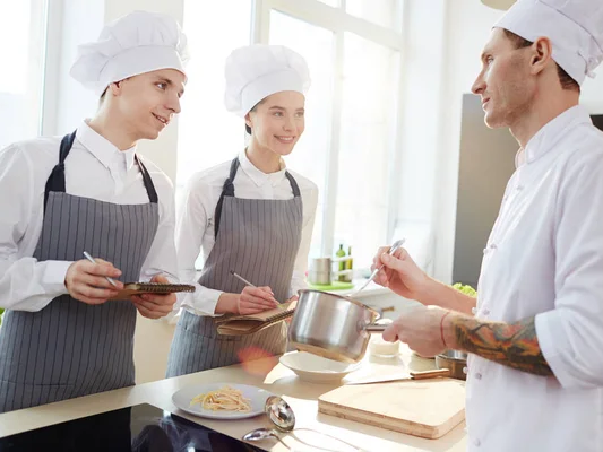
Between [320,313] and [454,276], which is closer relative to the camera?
[320,313]

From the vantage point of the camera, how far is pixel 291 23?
4356mm

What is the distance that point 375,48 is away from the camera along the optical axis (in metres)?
5.21

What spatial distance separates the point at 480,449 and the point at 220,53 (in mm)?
3027

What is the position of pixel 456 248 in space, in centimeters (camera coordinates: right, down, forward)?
(113, 16, 452)

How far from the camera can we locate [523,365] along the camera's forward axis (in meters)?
1.10

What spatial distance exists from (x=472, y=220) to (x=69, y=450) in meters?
3.61

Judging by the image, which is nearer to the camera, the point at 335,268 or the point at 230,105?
the point at 230,105

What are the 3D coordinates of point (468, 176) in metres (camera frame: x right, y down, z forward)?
(1.19, -0.35, 4.40)

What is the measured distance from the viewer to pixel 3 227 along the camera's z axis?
1.73 m

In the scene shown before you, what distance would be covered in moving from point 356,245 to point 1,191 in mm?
3731

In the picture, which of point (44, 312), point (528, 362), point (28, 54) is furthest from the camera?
point (28, 54)

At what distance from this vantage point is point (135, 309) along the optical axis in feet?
6.50

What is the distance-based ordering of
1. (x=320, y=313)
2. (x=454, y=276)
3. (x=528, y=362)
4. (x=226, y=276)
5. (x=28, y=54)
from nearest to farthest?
(x=528, y=362), (x=320, y=313), (x=226, y=276), (x=28, y=54), (x=454, y=276)

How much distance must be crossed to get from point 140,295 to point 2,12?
1.71m

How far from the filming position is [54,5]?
2.96m

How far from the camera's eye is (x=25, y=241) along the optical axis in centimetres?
182

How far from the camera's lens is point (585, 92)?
4553 millimetres

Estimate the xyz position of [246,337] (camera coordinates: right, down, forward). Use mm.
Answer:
(-207, 415, 2323)

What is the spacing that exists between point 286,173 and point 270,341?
730 millimetres

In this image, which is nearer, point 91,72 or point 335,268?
point 91,72

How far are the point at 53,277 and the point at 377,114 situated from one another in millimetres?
4064

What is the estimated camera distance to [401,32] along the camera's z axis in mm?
5413
